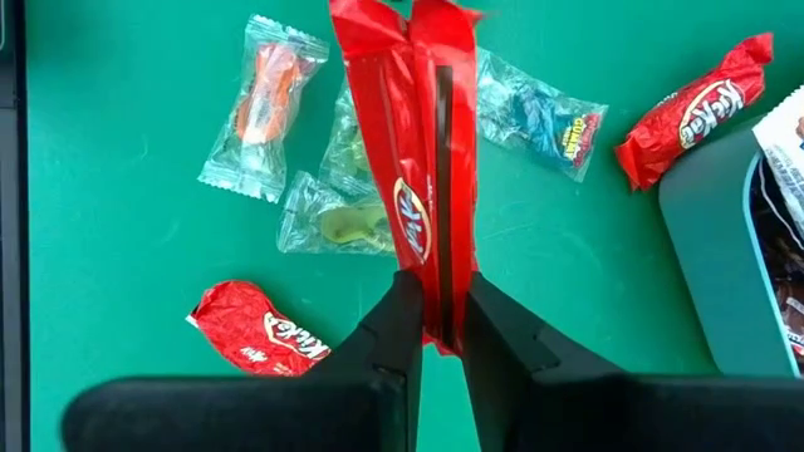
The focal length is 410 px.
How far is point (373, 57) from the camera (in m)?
0.080
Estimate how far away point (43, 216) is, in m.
0.181
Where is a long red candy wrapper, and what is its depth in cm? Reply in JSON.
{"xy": [422, 138], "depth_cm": 8.2}
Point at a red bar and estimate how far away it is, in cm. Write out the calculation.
Pixel: (697, 107)
Opposite edges: (682, 88), (715, 127)
Apparent span = √((715 − 682)² + (127 − 88)²) = 51 px
Actual span ≈ 2.4 cm
Distance = focal length × actual span / apparent span = 410 × 2.4 / 51 = 19.3 cm
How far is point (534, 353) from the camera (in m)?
0.063
